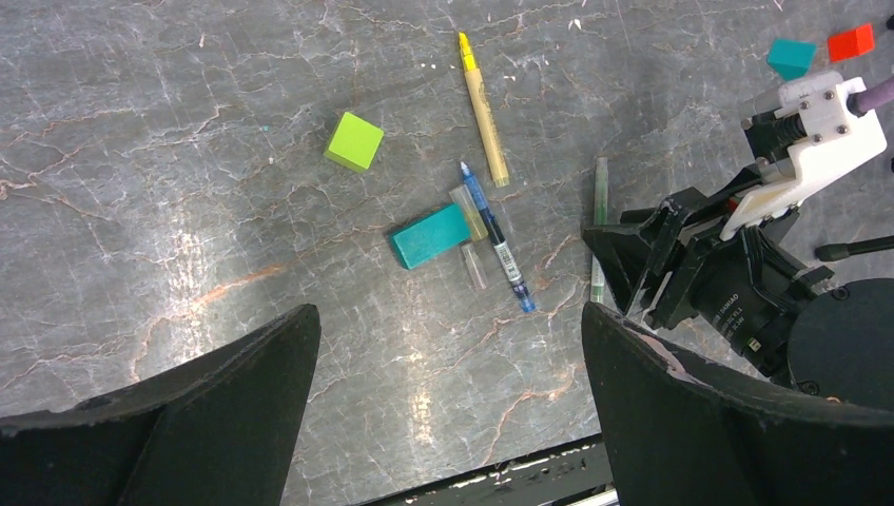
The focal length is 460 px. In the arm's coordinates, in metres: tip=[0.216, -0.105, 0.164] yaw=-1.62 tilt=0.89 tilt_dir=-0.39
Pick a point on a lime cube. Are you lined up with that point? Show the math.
Lime cube: at (353, 140)
Spot straight below the gripper: (357, 269)
Offset right in the image ~ -0.006 m
Offset up in the image ~ 0.077 m
Image right, in the arm's axes = (cos(yaw), sin(yaw)) = (cos(-1.62), sin(-1.62)) = (-0.049, -0.999)
Image up, in the arm's axes = (-sin(yaw), cos(yaw)) = (0.999, -0.049)
Move = offset right * image right + offset up * image up = -0.006 * (-0.049, -0.999) + 0.077 * (0.999, -0.049) = (0.077, 0.002) m
Target = tip + move = (0.216, -0.105) + (0.077, 0.002) = (0.293, -0.103) m
Distance to move = sqrt(0.077**2 + 0.002**2) = 0.077 m
Lined up (within 0.02 m)? 0.077 >= 0.02, so no
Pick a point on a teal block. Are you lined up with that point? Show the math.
Teal block: at (429, 235)
Spot straight below the gripper: (357, 269)
Offset right in the image ~ 0.045 m
Offset up in the image ~ 0.021 m
Image right, in the arm's axes = (cos(yaw), sin(yaw)) = (cos(-1.62), sin(-1.62)) = (-0.049, -0.999)
Image up, in the arm's axes = (-sin(yaw), cos(yaw)) = (0.999, -0.049)
Move = offset right * image right + offset up * image up = 0.045 * (-0.049, -0.999) + 0.021 * (0.999, -0.049) = (0.019, -0.046) m
Target = tip + move = (0.216, -0.105) + (0.019, -0.046) = (0.235, -0.151) m
Distance to move = sqrt(0.019**2 + (-0.046)**2) = 0.050 m
Lined up (within 0.02 m)? 0.050 >= 0.02, so no
